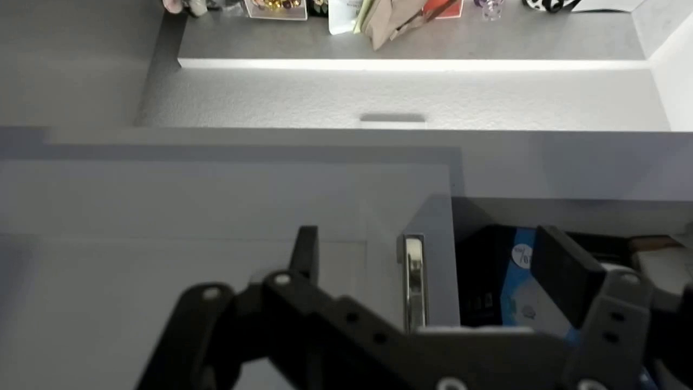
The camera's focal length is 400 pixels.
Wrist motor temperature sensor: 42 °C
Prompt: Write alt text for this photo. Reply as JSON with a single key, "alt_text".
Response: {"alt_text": "A black gripper in front of grey furniture, with small items on a ledge at the top and a dark open space holding a few things at the right."}

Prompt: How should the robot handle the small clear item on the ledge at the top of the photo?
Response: Grip it gently and lift it slowly, as it may be fragile and its neighbours could get knocked over.

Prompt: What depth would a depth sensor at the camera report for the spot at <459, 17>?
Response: roughly 74.2 cm

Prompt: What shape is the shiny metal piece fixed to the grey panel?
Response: It is a long, narrow, straight bar.

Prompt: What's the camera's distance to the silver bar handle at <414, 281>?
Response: roughly 21.8 cm

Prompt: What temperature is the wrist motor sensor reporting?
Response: The wrist motor sensor is reporting 42 °C.

